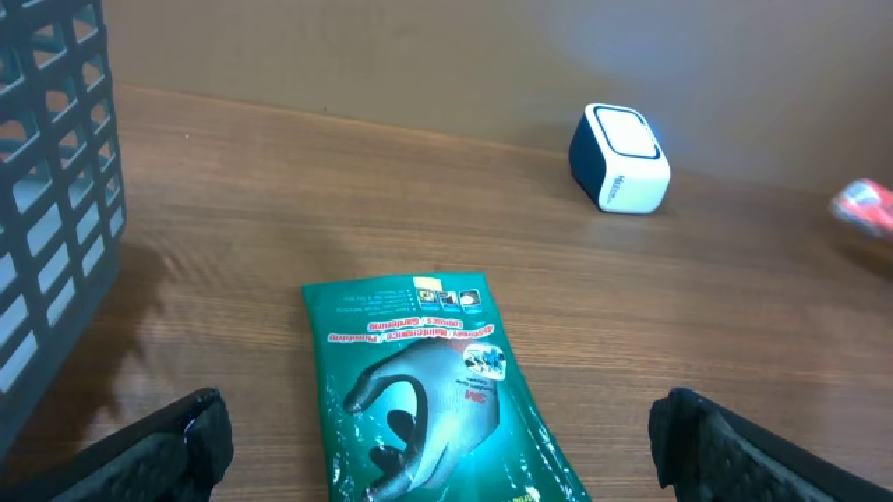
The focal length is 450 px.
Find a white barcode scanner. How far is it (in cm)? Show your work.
Location: (618, 161)
Opposite edges: (569, 158), (664, 158)
Size in the image = 664 - 569 = 95 px
True size: about 11.1 cm
Distance from the camera = focal length * true size / size in the image = 450 * 11.1 / 95 = 52.6 cm
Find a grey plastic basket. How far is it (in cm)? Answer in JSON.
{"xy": [63, 214], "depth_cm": 22.9}
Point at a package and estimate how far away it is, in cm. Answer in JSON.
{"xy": [436, 432], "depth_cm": 24.7}
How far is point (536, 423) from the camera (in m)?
0.268
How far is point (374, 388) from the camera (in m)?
0.260
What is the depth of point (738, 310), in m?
0.433
